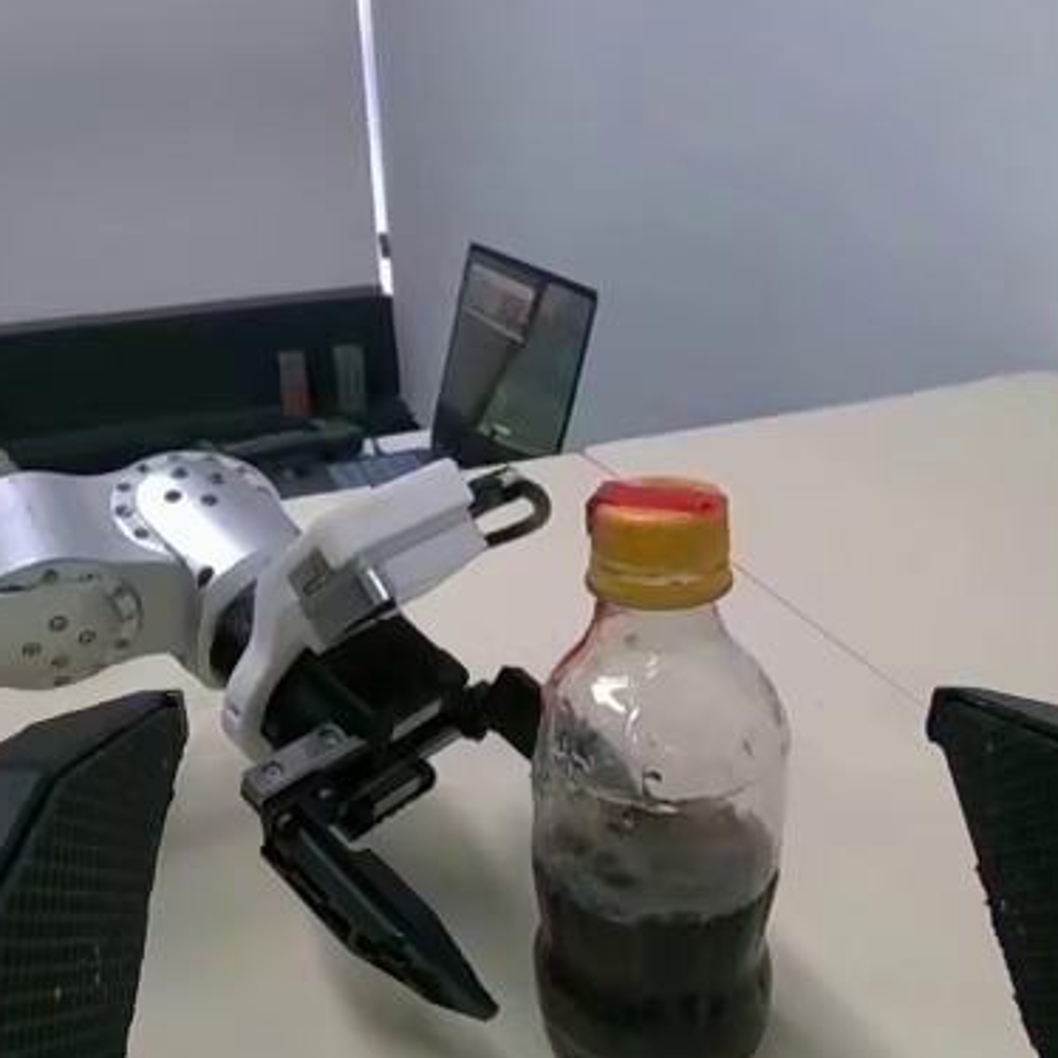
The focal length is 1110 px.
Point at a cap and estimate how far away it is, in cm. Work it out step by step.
Location: (660, 533)
Opposite edges: (592, 543), (728, 543)
Span in pixels = 728 - 592 = 136 px
True span ≈ 2.9 cm
Distance from the camera = focal length * true span / span in pixels = 1110 * 2.9 / 136 = 23.7 cm
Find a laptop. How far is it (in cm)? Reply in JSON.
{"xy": [521, 335], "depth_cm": 92.7}
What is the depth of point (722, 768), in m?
0.247
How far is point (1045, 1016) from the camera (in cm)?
8.6
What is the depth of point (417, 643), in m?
0.329
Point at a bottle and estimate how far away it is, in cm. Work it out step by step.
Location: (660, 768)
Opposite edges: (537, 788), (786, 801)
Span in pixels = sqrt((786 - 537)^2 + (801 - 788)^2) = 249 px
True span ≈ 5.8 cm
Distance from the camera = focal length * true span / span in pixels = 1110 * 5.8 / 249 = 25.9 cm
